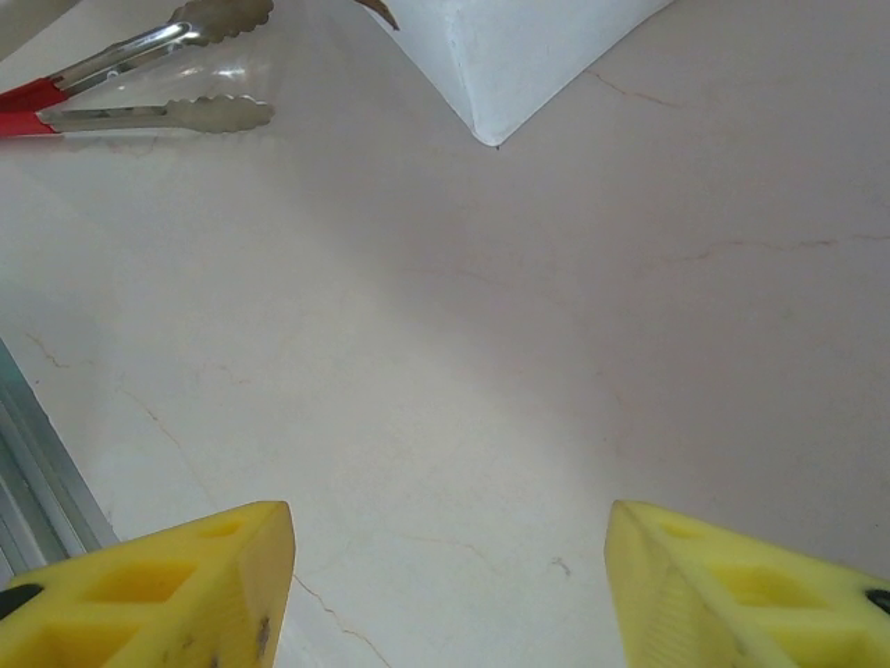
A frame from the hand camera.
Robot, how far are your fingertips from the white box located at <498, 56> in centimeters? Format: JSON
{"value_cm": 26.2}
